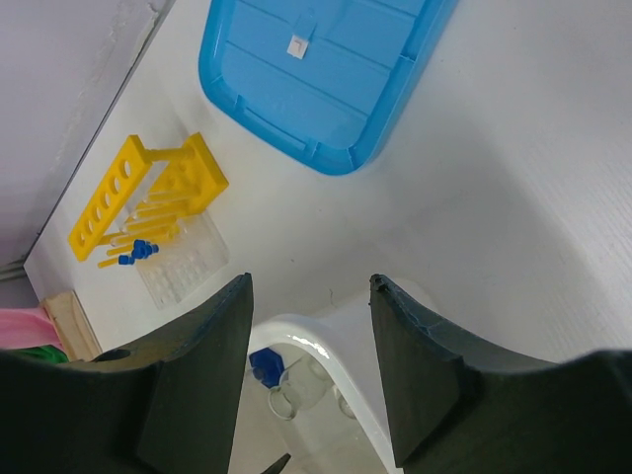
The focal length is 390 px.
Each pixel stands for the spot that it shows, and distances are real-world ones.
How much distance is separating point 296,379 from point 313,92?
281 mm

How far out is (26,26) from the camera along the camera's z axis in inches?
16.87

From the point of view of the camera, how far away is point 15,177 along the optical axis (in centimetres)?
63.3

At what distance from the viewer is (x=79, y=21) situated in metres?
0.452

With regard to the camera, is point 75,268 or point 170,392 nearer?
point 170,392

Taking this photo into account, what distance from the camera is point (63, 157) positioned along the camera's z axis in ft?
2.118

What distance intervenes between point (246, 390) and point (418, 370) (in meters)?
0.486

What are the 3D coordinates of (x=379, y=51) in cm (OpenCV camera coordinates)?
(5.4, -15.7, 32.3)

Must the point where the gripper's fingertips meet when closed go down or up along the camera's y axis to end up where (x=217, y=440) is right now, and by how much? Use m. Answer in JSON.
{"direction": "down", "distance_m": 0.033}

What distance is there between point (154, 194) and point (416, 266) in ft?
0.961

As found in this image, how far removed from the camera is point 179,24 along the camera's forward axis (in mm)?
459

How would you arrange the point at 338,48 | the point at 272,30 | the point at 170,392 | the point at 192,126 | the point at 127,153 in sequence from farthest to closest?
the point at 192,126, the point at 127,153, the point at 272,30, the point at 338,48, the point at 170,392

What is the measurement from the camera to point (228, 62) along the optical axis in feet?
1.360

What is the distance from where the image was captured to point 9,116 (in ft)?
1.714

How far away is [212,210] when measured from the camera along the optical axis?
1.598 ft

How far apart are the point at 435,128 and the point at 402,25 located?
8.7 cm

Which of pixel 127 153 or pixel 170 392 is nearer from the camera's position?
pixel 170 392

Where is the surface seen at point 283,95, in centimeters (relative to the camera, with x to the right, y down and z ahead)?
(-3.2, -14.2, 38.2)

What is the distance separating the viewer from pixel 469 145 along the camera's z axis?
30.6 cm

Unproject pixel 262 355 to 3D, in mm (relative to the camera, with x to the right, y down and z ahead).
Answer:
(-66, 143, 472)

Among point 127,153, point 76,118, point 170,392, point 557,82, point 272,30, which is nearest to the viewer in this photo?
point 170,392

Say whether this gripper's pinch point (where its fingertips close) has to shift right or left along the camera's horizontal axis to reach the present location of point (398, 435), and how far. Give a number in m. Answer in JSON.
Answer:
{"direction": "right", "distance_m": 0.023}

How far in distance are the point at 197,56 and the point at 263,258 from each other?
25.0cm

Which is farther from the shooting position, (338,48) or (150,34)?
(150,34)

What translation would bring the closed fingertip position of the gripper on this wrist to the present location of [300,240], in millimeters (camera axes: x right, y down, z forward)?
(-15, -14, 269)

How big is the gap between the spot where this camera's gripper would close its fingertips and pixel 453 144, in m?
0.219

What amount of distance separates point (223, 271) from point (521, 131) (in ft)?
1.199
